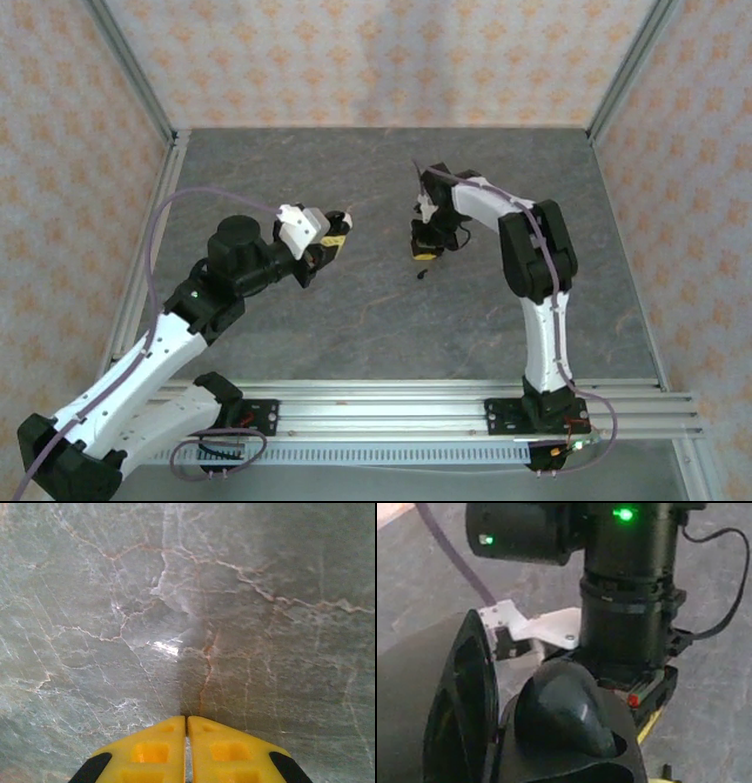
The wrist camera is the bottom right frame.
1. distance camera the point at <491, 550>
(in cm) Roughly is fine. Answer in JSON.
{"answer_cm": 35}
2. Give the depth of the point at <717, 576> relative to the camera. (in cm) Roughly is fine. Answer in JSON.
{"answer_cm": 56}
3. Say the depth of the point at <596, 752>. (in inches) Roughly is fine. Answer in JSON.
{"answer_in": 3}
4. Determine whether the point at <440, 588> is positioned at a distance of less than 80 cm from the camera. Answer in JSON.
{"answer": true}
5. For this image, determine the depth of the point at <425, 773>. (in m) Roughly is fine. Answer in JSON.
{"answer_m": 0.06}
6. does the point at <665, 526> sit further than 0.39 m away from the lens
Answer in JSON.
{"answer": false}
